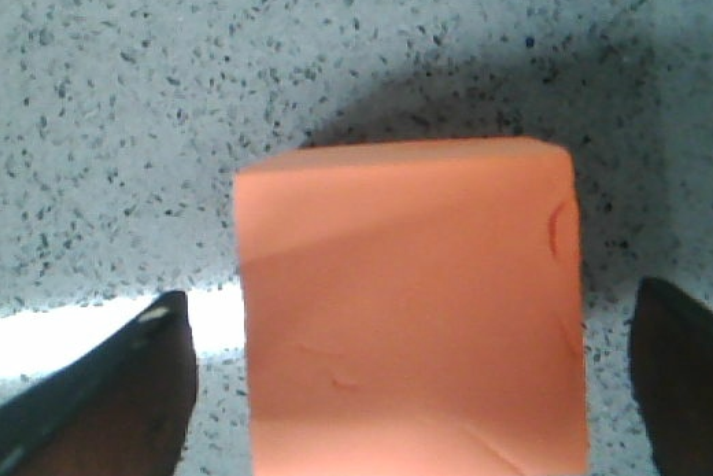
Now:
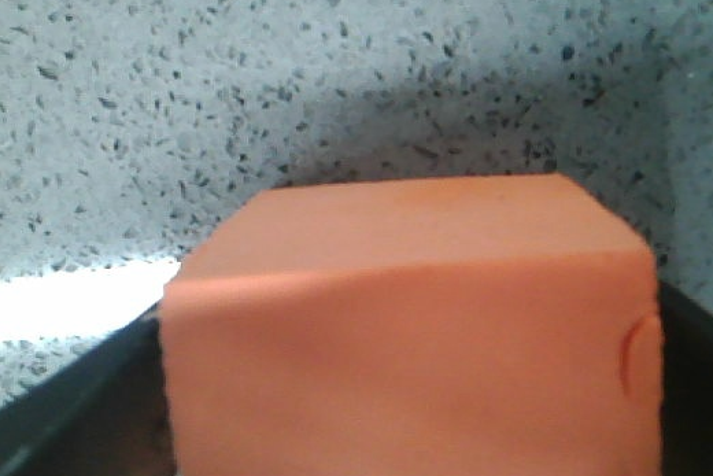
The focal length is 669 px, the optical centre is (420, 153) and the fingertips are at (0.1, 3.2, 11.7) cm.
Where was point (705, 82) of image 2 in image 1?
[637, 65]
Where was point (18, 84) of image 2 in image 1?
[104, 65]
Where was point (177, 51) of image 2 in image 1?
[228, 40]
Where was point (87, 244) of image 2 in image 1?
[152, 193]
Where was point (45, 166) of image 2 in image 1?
[123, 130]
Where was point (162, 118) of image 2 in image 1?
[215, 93]
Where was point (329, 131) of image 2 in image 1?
[344, 103]
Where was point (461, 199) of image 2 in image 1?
[445, 146]
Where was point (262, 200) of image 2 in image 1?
[291, 153]
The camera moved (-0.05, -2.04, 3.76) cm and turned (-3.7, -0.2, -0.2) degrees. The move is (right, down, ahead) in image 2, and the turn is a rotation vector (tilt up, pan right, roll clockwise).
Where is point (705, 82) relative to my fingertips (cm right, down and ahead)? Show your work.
In image 1: (637, 65)
Lens distortion: small
Without the rotation = (637, 65) rotated by (3.7, 0.2, 0.2) degrees = (642, 21)
Shift in x = 642 - 705 = -63 px
Pixels from centre = 642 - 420 = 222 px
Depth = (focal length * move right - pixels from centre * move ahead) / shift = (669 * (-0.05) - 222 * 3.76) / (-63) = (-33.45 - 834.72) / (-63) = -868.17 / (-63) = 13.8 cm
Right of the camera = (x - centre x) * depth / focal length = (705 - 420) * 13.8 / 669 = 5.9 cm
Down from the camera = (y - centre y) * depth / focal length = (82 - 153) * 13.8 / 669 = -1.5 cm
From the fingertips = (right, down, depth) - fingertips = (5.9, -1.5, 13.8) - (0.1, 3.2, 11.7) = (5.8, -4.7, 2.1) cm
If I closed now, would that point be between the fingertips? no
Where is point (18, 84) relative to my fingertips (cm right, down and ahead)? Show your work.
In image 1: (104, 65)
Lens distortion: small
Without the rotation = (104, 65) rotated by (3.7, 0.2, 0.2) degrees = (104, 20)
Shift in x = 104 - 18 = 86 px
Pixels from centre = 104 - 420 = -316 px
Depth = (focal length * move right - pixels from centre * move ahead) / shift = (669 * (-0.05) - (-316) * 3.76) / 86 = (-33.45 - (-1188.16)) / 86 = 1154.71 / 86 = 13.4 cm
Right of the camera = (x - centre x) * depth / focal length = (18 - 420) * 13.4 / 669 = -8.1 cm
Down from the camera = (y - centre y) * depth / focal length = (84 - 153) * 13.4 / 669 = -1.4 cm
From the fingertips = (right, down, depth) - fingertips = (-8.1, -1.4, 13.4) - (0.1, 3.2, 11.7) = (-8.2, -4.6, 1.7) cm
If I closed now, would that point be between the fingertips? no
